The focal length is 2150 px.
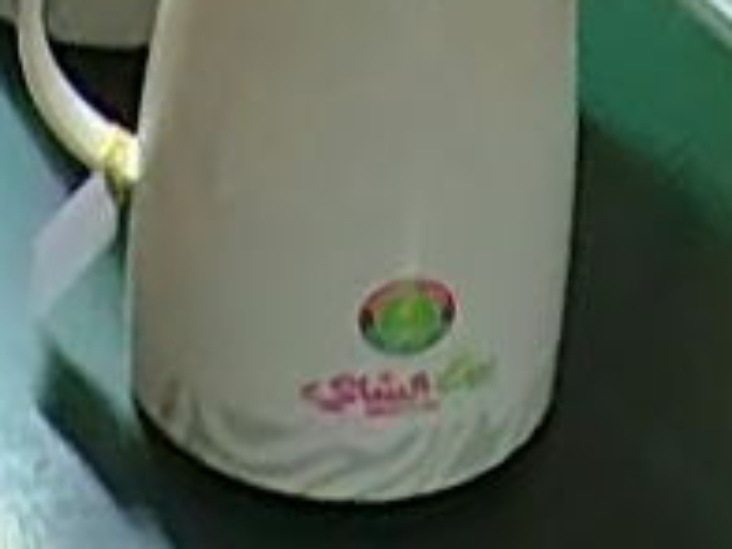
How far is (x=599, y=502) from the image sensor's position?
2.549 feet

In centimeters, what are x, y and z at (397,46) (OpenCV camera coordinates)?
(1.0, -7.6, 72.0)

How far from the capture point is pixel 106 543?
2.513ft

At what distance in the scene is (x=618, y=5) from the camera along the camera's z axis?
1.096 metres

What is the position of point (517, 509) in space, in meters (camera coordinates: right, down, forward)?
(0.053, 0.083, 0.770)

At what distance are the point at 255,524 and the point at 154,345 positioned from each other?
0.075m

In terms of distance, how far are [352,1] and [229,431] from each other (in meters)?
0.156

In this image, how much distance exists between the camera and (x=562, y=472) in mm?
804

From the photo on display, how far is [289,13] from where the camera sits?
69.0cm

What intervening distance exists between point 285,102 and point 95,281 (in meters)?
0.127

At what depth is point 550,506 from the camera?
0.775 meters

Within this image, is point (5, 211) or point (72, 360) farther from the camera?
point (5, 211)

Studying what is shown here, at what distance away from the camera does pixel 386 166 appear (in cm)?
75.0

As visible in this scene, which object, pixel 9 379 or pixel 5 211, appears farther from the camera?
pixel 5 211

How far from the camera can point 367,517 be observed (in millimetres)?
763

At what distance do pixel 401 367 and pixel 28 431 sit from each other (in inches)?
5.91

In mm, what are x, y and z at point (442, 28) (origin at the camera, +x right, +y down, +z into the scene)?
(25, -82, 723)

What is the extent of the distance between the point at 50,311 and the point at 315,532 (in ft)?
0.455

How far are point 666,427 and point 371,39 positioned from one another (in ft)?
0.711

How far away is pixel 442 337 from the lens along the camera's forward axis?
74.7 cm
